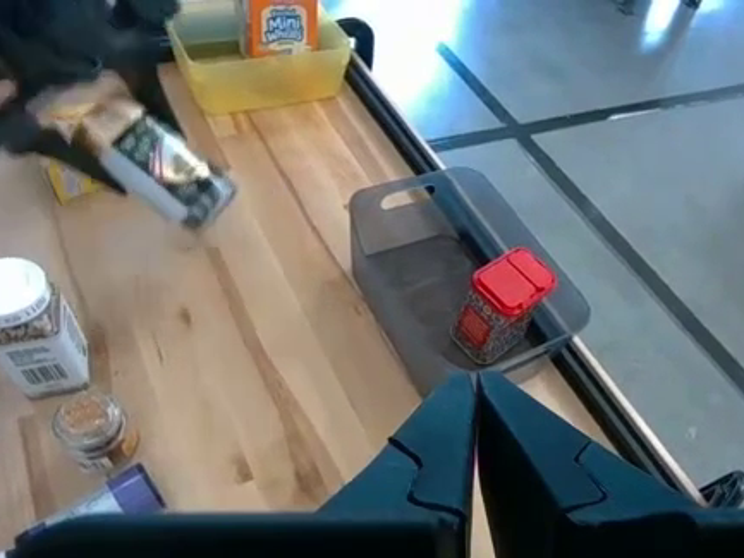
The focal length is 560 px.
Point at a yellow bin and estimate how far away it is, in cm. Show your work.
Location: (237, 84)
Edge pixels: (176, 58), (347, 58)
Size in the image = 347 - 176 = 171 px
Actual size ≈ 18.3 cm
Depth = focal length · actual size / size in the image = 560 · 18.3 / 171 = 59.9 cm
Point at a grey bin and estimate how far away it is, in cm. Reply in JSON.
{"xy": [425, 241], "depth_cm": 57.0}
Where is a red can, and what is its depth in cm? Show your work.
Location: (512, 285)
Edge pixels: (467, 354), (532, 253)
Size in the image = √((532 - 467)² + (354 - 253)²) = 120 px
Actual size ≈ 10.3 cm
Depth = focal length · actual size / size in the image = 560 · 10.3 / 120 = 48.1 cm
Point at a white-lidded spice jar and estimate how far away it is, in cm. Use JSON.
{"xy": [12, 301], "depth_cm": 32.8}
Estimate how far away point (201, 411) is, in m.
0.422
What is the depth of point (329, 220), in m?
0.561
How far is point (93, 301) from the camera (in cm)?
45.7
